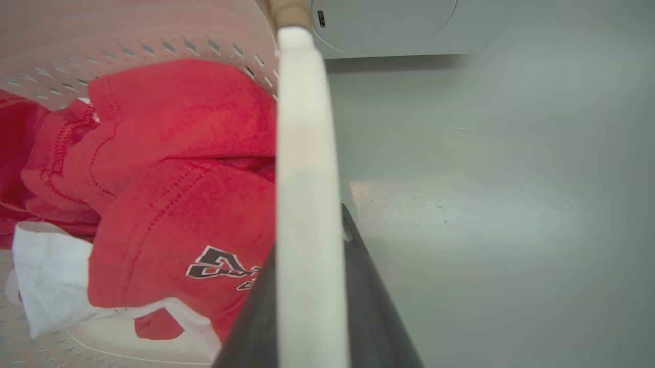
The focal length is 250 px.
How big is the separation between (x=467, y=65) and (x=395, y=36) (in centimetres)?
6.4

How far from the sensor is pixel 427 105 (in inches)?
8.16

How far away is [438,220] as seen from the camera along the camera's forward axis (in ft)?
0.66

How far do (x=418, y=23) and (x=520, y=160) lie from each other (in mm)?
140

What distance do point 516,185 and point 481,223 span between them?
1.49 inches

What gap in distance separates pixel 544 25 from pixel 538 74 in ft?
0.14

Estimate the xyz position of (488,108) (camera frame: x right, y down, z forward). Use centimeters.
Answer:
(12.6, -7.5, 19.5)

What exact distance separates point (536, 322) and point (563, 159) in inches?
4.86

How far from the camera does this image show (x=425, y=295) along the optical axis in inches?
7.86

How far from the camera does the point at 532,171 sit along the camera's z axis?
0.19m

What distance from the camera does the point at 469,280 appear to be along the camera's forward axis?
0.19 m

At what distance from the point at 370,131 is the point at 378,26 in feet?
0.29

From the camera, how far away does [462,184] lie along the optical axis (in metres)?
0.20

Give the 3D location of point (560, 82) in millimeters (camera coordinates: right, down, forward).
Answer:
(178, -93, 185)

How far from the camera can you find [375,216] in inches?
8.35

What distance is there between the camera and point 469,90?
199 millimetres

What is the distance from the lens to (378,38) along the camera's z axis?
213 mm

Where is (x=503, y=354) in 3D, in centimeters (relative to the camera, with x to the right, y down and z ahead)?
(13.4, 11.6, 18.7)
